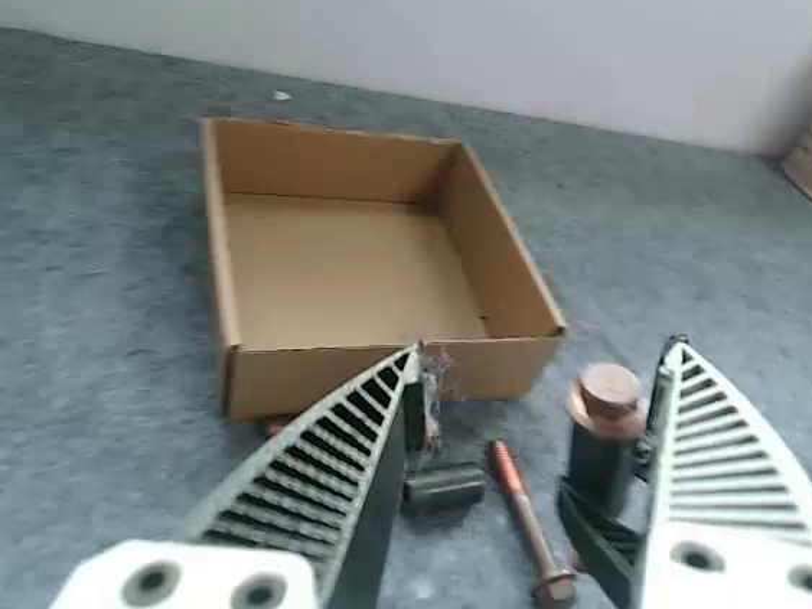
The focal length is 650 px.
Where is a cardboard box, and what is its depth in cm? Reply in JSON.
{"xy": [364, 244], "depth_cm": 38.0}
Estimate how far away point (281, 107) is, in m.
0.456
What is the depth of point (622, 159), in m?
0.564
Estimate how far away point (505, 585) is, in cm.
26.6
